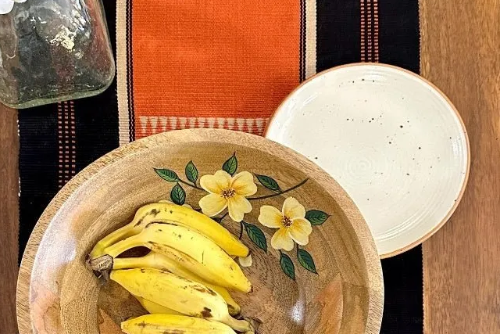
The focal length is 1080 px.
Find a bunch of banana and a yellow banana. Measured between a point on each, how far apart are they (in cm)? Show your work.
Bunch of banana: pixel (187, 303), depth ≈ 88.0 cm
Yellow banana: pixel (189, 248), depth ≈ 88.4 cm
Gap in the image plane ≈ 4.5 cm
Depth gap = 88.4 − 88.0 = 0.4 cm
Straight-line distance = √(gap in the image plane² + depth gap²) = √(4.5² + 0.4²) = 4.5 cm
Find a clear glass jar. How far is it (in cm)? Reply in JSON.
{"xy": [44, 23], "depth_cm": 91.8}
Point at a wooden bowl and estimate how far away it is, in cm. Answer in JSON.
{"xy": [283, 304], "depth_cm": 92.6}
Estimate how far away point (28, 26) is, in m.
0.913
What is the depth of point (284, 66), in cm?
103.4
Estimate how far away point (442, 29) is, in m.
1.042
